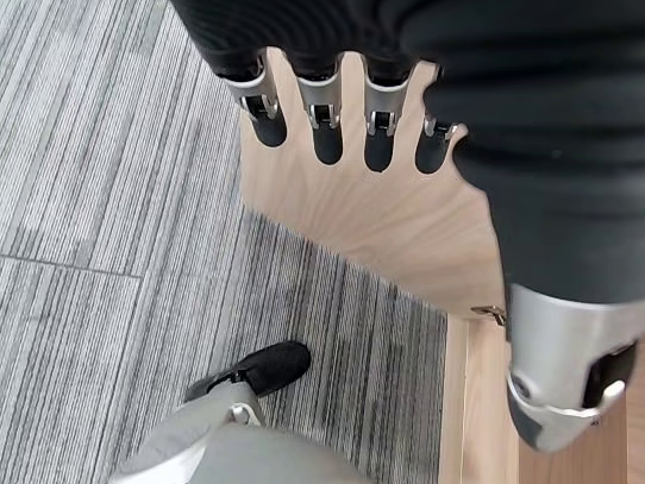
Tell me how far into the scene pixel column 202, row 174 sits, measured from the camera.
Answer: 0.621 metres.
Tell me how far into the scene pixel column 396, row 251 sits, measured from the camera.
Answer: 0.481 metres.
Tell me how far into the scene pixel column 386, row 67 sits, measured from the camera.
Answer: 0.121 metres.
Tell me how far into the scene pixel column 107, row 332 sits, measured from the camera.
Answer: 0.545 metres.
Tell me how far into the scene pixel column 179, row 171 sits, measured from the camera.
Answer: 0.614 metres.
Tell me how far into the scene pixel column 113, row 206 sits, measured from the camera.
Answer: 0.582 metres.
